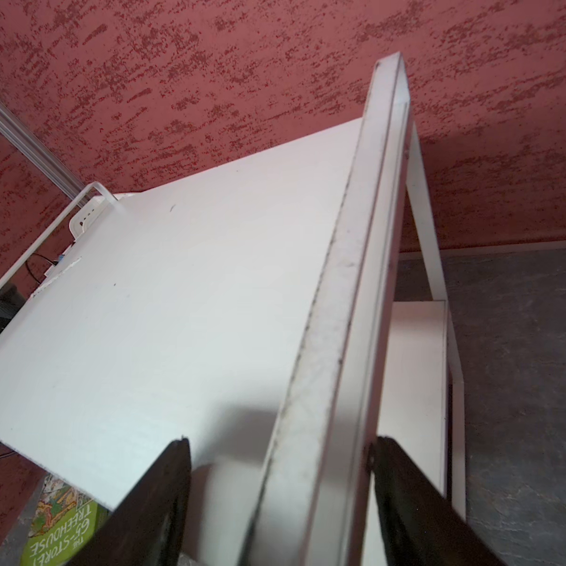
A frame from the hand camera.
the white board located at (148, 350) along-axis distance ahead of gripper: 5 cm
left or right from the fingertips to the white board located at (148, 350): left
